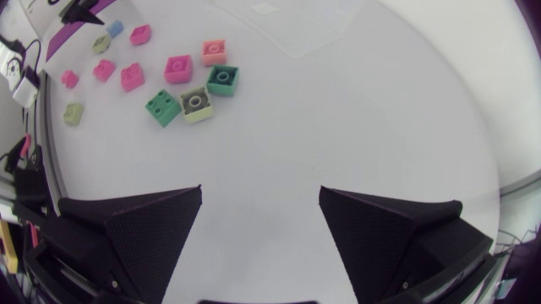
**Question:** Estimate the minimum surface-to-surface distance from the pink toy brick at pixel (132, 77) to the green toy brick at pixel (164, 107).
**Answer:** approximately 5.1 cm

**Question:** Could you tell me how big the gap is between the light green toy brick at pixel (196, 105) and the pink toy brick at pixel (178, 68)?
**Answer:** approximately 2.8 cm

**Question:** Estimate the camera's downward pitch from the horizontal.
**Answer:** approximately 71°

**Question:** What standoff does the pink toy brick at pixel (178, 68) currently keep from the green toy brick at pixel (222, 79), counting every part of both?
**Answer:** approximately 2.8 cm

